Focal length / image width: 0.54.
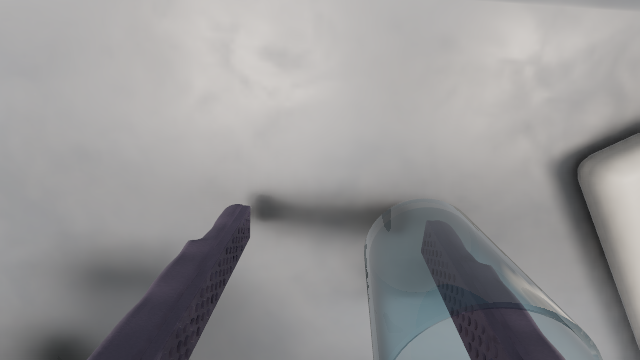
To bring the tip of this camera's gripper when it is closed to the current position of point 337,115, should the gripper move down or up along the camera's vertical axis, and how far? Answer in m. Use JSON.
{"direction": "up", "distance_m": 0.054}

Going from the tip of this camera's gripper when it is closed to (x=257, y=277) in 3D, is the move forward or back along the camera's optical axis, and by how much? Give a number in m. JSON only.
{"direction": "forward", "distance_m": 0.034}

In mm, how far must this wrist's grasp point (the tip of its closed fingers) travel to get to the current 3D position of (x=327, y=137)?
45

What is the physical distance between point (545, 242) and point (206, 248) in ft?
0.561

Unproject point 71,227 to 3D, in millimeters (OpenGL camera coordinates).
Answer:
(-137, -26, -195)

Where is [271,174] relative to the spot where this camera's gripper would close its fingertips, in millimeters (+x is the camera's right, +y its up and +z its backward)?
(-33, 26, -15)

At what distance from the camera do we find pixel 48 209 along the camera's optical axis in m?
0.193

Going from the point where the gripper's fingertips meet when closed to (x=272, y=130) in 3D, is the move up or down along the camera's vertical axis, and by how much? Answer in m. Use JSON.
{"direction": "up", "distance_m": 0.047}

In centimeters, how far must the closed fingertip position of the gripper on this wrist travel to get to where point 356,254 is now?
3.4

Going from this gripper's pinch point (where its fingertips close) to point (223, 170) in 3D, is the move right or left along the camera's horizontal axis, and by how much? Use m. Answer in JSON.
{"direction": "left", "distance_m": 0.057}

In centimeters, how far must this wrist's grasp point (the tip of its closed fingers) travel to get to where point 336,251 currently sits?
3.1

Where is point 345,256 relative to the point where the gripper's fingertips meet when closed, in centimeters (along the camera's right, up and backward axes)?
(0.6, -1.9, -2.8)

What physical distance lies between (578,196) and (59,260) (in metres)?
0.283

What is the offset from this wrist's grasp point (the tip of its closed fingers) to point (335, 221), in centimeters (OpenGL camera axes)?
(0.0, 0.1, -2.1)

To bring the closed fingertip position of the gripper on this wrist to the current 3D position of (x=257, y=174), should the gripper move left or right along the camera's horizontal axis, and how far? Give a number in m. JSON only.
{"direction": "left", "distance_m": 0.040}

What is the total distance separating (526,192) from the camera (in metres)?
0.179

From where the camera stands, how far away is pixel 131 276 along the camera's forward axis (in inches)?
8.01

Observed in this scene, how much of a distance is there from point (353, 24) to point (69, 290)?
0.711ft

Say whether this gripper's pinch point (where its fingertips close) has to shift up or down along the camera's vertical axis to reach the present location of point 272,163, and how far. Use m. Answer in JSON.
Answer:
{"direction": "up", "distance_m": 0.031}

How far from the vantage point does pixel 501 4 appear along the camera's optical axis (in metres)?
0.154
